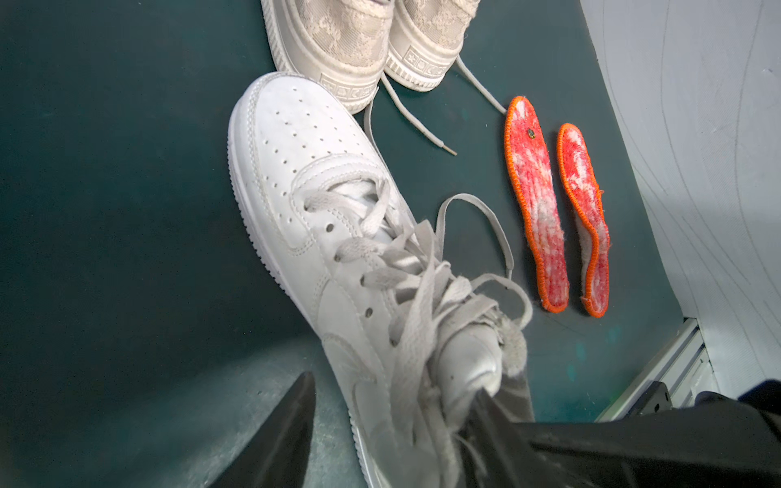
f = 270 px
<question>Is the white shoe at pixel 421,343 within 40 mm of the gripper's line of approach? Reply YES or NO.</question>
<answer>YES</answer>
